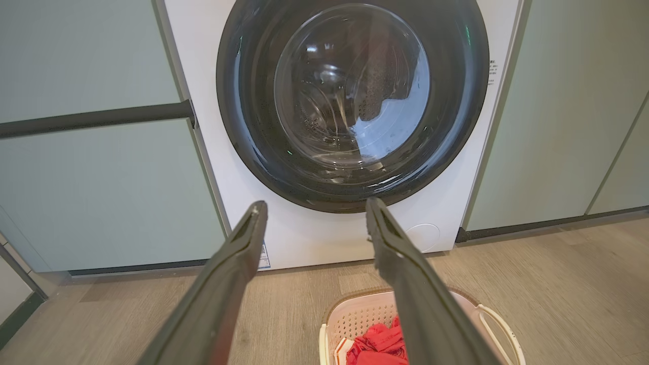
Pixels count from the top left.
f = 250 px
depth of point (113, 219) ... 57.1 centimetres
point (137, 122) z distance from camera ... 46.7 centimetres
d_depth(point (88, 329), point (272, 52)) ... 17.8 centimetres
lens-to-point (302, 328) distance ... 57.6 centimetres
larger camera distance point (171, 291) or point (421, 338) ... point (171, 291)
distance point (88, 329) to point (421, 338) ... 89.5 centimetres
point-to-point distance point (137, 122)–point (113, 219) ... 26.9 centimetres
